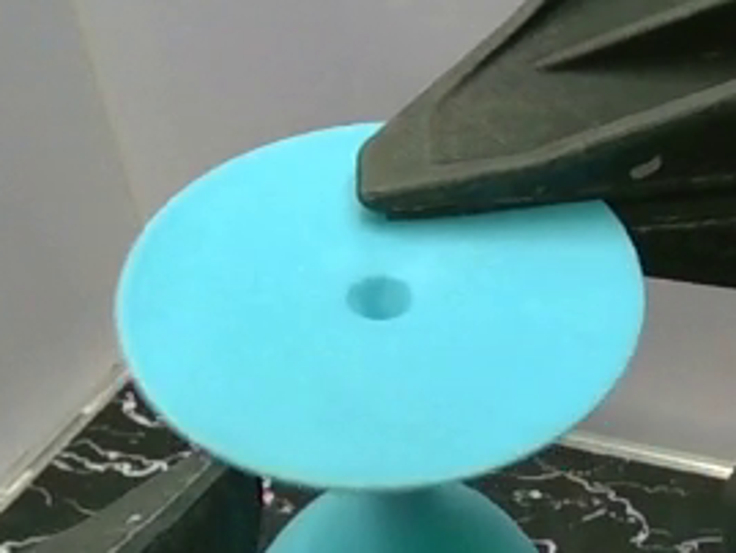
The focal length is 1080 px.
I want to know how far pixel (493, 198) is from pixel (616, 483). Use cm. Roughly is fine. approx 60 cm
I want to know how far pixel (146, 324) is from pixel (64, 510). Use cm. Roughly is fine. approx 68 cm
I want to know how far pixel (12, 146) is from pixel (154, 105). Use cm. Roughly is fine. approx 11 cm
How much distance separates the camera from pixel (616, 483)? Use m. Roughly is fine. Approximately 0.72 m.
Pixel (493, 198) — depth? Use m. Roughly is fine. That's 0.16 m.
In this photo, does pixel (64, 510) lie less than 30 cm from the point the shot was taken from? no
